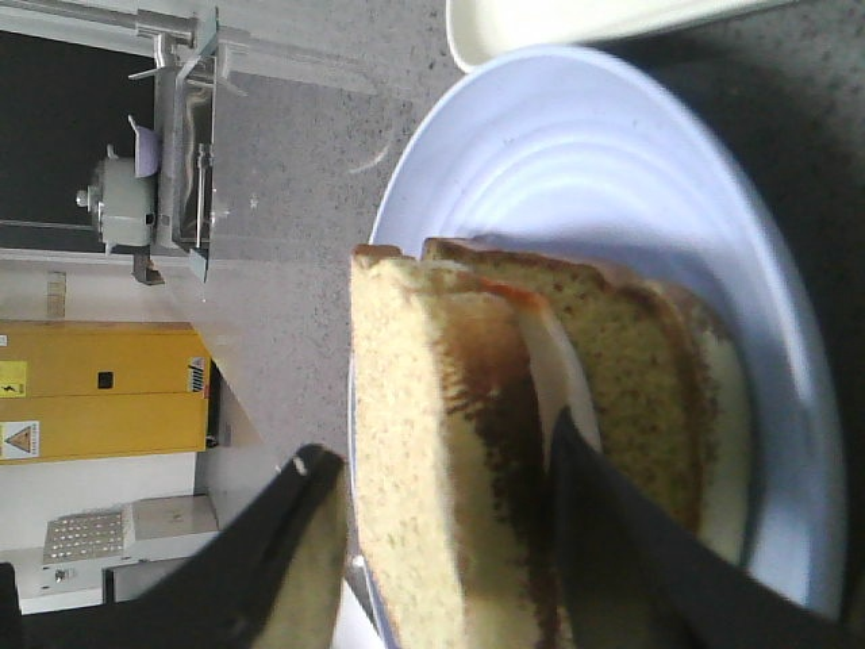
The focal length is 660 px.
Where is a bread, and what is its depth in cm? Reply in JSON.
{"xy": [658, 358], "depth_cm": 14.4}
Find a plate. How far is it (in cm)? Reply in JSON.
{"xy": [557, 152], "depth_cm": 20.4}
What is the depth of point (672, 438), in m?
0.14
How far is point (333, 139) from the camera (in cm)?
43.0
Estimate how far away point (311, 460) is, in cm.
10.5
